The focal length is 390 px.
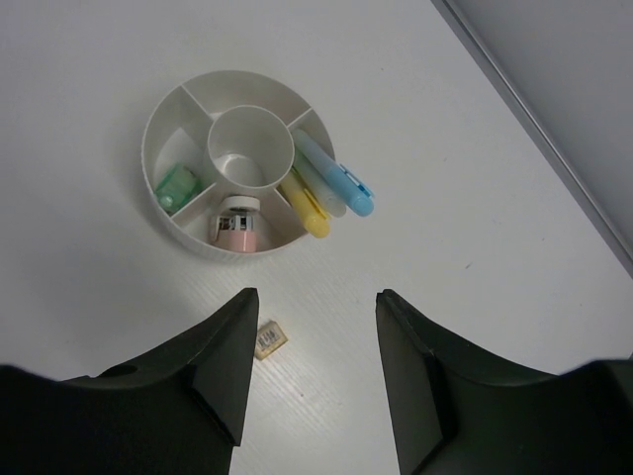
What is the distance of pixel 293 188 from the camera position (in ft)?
0.995

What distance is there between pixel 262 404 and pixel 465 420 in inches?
13.09

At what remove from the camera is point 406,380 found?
0.101m

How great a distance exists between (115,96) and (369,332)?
13.29 inches

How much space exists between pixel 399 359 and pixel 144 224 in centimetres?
30.6

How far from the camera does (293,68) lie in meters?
0.428

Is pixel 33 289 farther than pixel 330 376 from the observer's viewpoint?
No

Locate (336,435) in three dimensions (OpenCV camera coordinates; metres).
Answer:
(0.013, 0.189, 0.378)

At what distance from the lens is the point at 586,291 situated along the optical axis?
1.728 ft

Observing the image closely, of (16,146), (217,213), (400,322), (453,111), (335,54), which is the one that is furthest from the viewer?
(453,111)

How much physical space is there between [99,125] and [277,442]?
33.4cm

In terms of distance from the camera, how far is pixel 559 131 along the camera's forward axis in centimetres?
56.7

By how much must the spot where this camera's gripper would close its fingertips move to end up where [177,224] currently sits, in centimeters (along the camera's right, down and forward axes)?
(-10.5, -3.5, 13.9)

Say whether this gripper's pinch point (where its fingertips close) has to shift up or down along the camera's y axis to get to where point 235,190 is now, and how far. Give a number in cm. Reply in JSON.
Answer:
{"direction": "up", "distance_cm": 5.8}

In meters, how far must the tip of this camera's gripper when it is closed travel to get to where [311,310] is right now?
0.247

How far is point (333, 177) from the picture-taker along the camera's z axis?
0.284 meters

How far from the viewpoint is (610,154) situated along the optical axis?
541mm

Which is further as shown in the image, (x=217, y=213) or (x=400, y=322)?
(x=217, y=213)

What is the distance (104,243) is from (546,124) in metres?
0.597

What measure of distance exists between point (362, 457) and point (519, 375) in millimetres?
370

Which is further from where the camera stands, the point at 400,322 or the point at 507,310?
the point at 507,310

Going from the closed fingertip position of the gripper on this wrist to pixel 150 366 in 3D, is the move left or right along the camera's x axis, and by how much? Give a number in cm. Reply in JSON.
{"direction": "left", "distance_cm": 3.1}

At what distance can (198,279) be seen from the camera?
1.176ft

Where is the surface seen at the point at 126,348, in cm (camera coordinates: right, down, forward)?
(-16.8, 9.1, 32.9)

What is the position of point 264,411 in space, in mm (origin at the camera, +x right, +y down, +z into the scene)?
(-55, 156, 359)

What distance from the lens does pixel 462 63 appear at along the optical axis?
1.692 feet

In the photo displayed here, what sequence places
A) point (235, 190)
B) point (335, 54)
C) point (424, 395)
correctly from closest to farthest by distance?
point (424, 395), point (235, 190), point (335, 54)
